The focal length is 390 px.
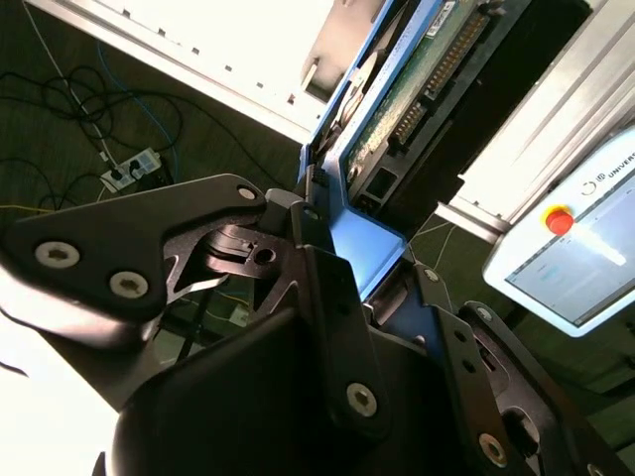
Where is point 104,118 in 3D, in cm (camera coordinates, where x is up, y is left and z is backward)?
(39.5, 70.9, -130.6)

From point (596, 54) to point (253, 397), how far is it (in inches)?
20.86

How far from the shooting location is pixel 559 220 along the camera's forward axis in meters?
0.472

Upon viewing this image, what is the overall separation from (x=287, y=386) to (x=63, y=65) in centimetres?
151.3

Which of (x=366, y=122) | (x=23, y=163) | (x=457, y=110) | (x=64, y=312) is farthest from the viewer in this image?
(x=23, y=163)

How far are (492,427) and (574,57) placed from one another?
489 mm

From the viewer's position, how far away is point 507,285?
0.548 metres

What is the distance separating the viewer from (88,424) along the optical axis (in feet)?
0.205

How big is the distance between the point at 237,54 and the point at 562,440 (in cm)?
45.0

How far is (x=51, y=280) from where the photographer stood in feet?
0.203

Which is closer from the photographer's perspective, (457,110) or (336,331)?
(336,331)

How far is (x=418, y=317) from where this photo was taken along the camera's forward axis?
4.32 inches

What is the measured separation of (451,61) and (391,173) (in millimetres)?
37

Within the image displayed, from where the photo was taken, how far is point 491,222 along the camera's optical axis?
0.536 metres

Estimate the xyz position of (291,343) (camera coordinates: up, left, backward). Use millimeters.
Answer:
(-21, 5, -78)

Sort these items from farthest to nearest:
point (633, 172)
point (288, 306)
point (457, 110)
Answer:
point (633, 172) → point (457, 110) → point (288, 306)

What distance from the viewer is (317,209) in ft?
0.396

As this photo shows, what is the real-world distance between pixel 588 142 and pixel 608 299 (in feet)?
0.781

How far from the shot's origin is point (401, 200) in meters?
0.129

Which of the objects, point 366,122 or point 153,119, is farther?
point 153,119

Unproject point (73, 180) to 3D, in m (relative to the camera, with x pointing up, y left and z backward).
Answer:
(0.201, 0.884, -1.420)

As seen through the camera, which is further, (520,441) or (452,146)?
(452,146)

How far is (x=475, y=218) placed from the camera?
0.534 metres
